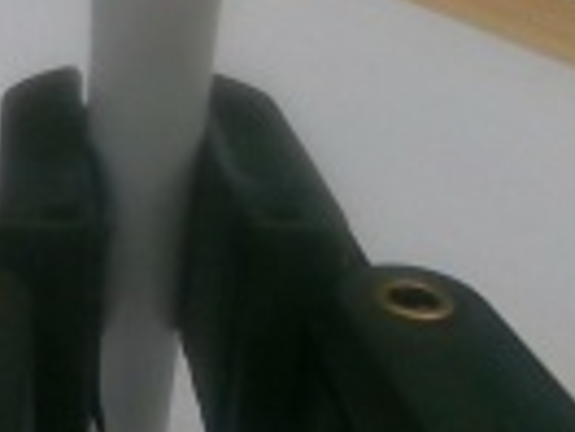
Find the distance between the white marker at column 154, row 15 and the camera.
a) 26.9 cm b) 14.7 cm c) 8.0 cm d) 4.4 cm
c)
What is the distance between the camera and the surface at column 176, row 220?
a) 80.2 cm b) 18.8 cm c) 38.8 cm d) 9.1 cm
d)
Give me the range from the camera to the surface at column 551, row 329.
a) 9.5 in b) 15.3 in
a)
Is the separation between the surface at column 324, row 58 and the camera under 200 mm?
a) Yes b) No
b)
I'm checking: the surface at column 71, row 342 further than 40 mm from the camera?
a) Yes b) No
a)
